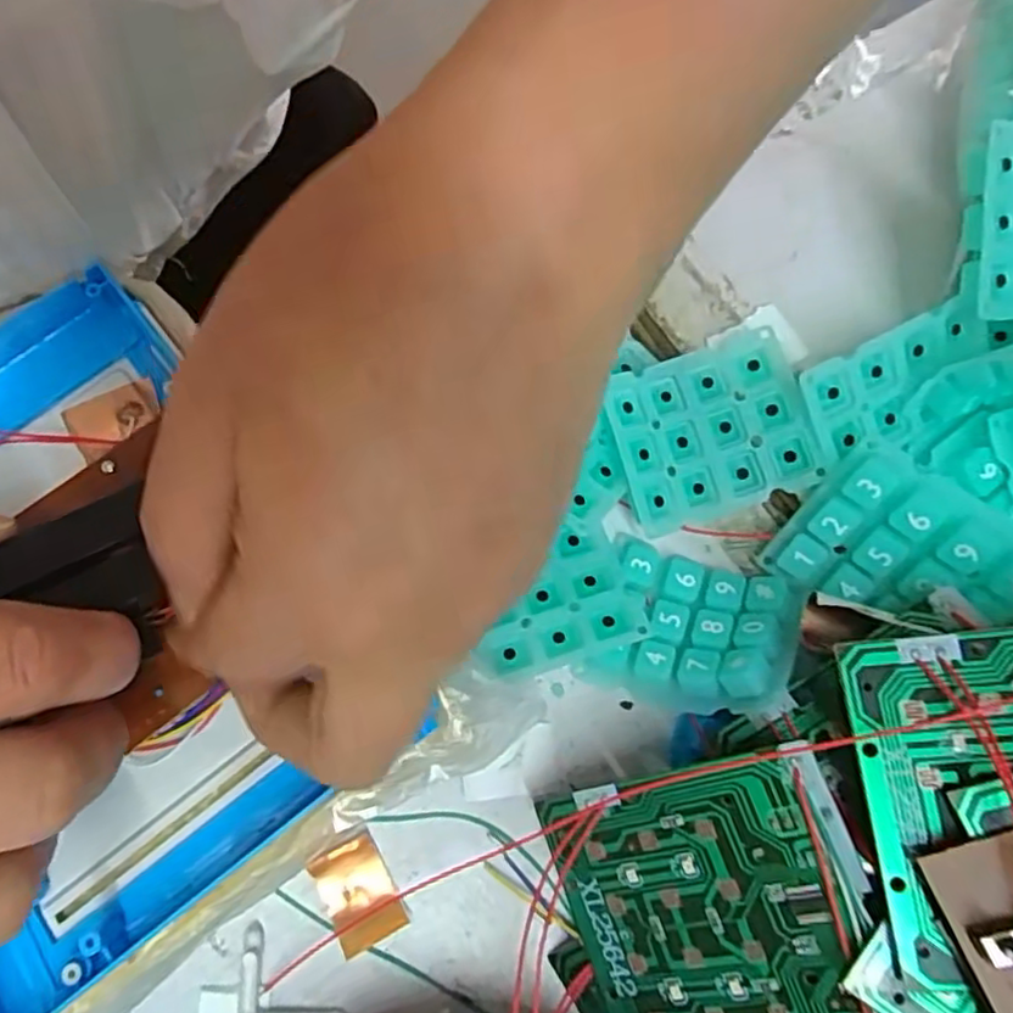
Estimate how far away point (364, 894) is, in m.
0.22
